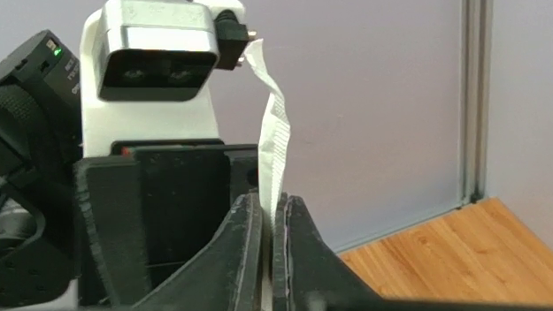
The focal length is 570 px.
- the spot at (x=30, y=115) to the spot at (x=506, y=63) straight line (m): 0.692
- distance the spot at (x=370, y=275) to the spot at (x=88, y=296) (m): 0.689
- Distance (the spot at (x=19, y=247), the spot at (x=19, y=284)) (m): 0.026
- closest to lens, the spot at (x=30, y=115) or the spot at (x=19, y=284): spot at (x=30, y=115)
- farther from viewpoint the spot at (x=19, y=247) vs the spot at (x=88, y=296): spot at (x=19, y=247)
